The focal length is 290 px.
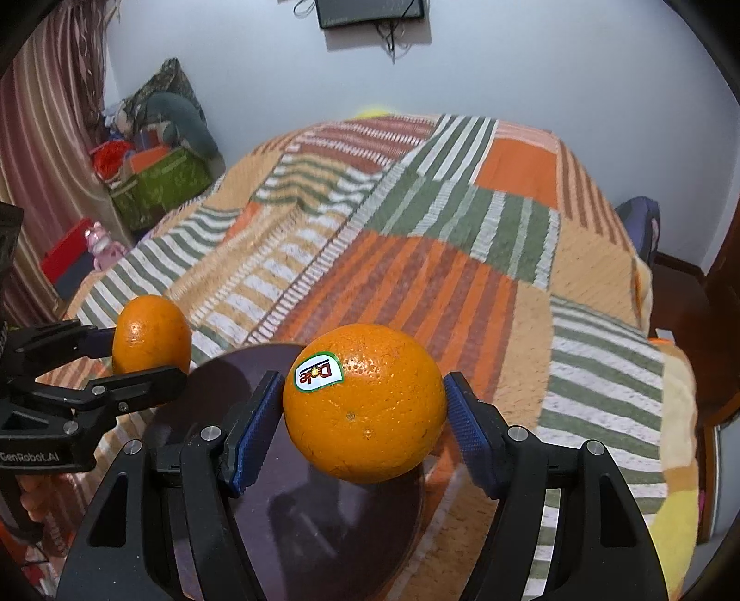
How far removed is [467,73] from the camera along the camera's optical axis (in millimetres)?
756

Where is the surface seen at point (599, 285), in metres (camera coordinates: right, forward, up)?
(0.255, 0.227, 0.022)

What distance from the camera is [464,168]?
0.340 m

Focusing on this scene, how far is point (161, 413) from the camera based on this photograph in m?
0.168

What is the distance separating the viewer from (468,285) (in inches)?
9.24

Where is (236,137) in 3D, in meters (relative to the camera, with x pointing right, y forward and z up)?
(-0.646, 1.187, 0.875)

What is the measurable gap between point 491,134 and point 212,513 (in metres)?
0.550

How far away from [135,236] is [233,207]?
137.4cm

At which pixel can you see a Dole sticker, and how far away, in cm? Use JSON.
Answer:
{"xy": [318, 372], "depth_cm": 9.6}

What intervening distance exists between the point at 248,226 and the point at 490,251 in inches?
11.69

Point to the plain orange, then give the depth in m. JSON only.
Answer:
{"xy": [151, 333], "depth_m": 0.112}

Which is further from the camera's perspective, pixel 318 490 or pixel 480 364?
pixel 480 364

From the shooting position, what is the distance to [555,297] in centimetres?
22.3

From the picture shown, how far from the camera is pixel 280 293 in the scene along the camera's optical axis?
249mm

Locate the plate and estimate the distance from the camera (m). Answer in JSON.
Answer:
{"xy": [323, 518], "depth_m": 0.125}

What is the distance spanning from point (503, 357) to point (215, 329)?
0.751ft

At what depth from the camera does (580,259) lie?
0.241m

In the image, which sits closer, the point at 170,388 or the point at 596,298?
the point at 170,388

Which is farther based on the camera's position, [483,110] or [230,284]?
[483,110]

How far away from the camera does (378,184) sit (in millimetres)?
322
